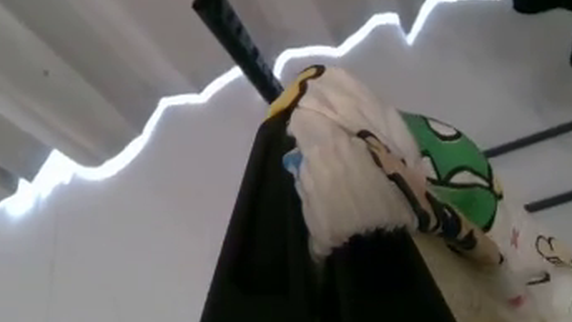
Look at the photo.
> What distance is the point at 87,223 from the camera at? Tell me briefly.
Roughly 1.39 m from the viewpoint.
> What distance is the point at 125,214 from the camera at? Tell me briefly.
Roughly 1.37 m from the viewpoint.
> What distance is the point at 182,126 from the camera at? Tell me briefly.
Roughly 1.42 m from the viewpoint.
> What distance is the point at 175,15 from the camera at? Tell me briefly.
Roughly 1.25 m from the viewpoint.
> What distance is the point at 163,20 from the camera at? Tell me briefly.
Roughly 1.27 m from the viewpoint.
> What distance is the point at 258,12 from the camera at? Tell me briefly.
Roughly 1.32 m from the viewpoint.
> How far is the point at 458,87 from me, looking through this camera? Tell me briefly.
1.24 m or so.
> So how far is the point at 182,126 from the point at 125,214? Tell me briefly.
Just about 0.27 m.
